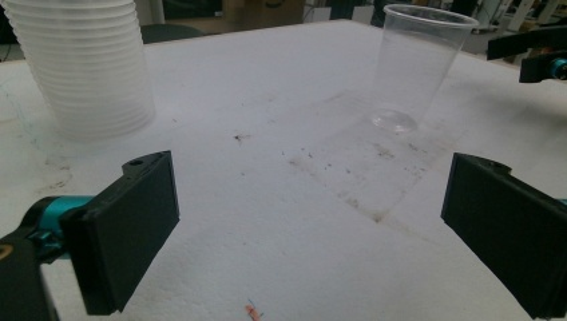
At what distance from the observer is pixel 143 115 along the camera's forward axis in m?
0.23

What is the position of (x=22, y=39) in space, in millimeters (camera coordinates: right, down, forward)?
(-158, -73, 174)

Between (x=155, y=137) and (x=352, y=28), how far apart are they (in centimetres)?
52.6

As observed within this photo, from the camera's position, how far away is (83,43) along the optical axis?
6.77 inches

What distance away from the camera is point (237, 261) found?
0.14m

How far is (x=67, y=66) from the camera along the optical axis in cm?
17.6

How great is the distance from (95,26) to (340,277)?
0.652 ft

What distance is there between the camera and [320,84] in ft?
1.10

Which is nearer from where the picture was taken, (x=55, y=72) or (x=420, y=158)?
(x=55, y=72)

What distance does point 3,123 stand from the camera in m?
0.21

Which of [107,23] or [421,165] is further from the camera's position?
[421,165]

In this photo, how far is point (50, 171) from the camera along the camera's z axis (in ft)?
0.59

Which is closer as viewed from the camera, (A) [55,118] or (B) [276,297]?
(B) [276,297]

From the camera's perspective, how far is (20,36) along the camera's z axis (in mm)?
173

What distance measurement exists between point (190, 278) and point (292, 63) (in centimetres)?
31.5

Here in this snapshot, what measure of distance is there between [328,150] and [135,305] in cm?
16.0

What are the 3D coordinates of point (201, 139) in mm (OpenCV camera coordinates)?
(-63, -16, 223)
